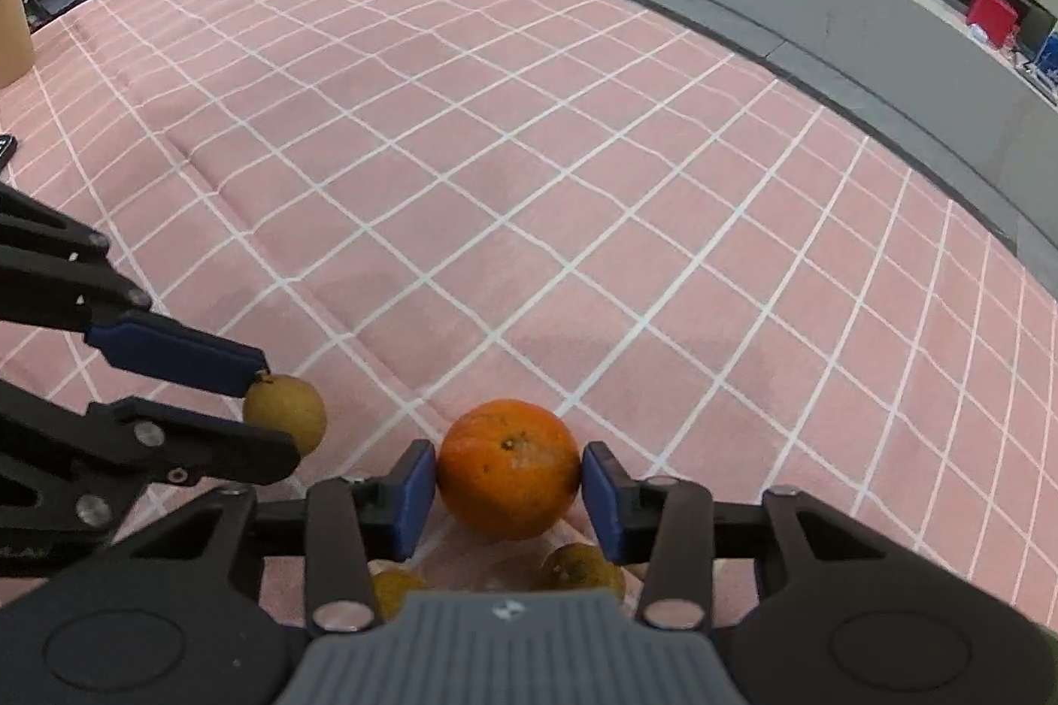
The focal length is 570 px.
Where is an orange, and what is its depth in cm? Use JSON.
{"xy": [508, 468], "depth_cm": 13.9}
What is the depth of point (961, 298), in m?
0.249
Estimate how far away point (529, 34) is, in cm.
34.4
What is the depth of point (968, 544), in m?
0.171
